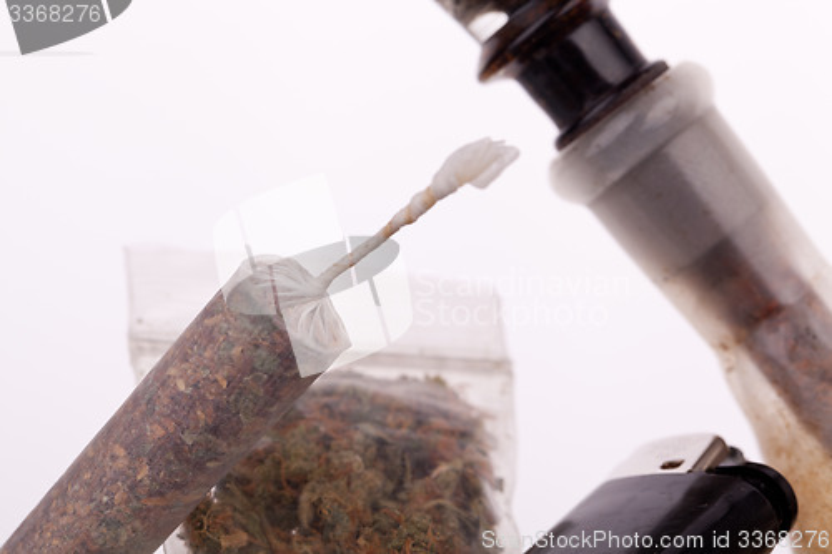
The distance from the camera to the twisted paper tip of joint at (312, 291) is 15.3 centimetres.
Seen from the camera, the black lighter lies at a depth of 17.0 centimetres.
